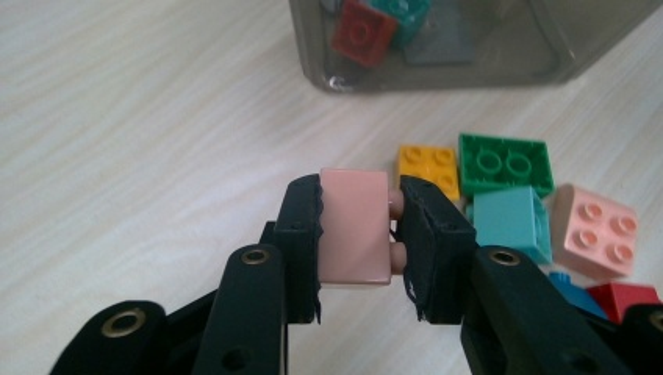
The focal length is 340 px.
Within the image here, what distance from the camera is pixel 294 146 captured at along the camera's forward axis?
0.215 meters

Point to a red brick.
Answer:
(360,28)

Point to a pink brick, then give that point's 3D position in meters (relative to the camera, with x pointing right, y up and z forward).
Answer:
(355, 227), at (0.007, -0.012, 0.100)

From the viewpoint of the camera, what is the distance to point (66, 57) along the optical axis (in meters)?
0.247

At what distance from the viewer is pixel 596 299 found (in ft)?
0.505

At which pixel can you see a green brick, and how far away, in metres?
(505, 161), 0.185 metres

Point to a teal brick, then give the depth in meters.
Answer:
(505,224), 0.168 meters

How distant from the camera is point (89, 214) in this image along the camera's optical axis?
196 mm

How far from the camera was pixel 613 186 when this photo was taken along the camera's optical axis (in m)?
0.203

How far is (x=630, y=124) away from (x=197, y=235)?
28.3cm

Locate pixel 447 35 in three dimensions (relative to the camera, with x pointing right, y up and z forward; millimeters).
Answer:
(87, 114, 253)

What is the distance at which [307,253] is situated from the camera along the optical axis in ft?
0.256

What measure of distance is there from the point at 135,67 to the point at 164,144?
7.3cm

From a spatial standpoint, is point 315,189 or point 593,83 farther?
point 593,83

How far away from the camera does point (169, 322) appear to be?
63 millimetres

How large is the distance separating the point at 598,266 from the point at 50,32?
0.393 meters

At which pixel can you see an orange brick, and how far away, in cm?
[429,166], 18.7 cm

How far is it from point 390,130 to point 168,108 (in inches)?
5.86

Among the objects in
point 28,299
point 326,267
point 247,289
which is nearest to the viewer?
point 247,289

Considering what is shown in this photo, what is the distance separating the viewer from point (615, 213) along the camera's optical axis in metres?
0.176

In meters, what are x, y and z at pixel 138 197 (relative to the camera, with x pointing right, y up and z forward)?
(-0.115, -0.006, 0.200)

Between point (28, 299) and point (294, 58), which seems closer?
point (28, 299)
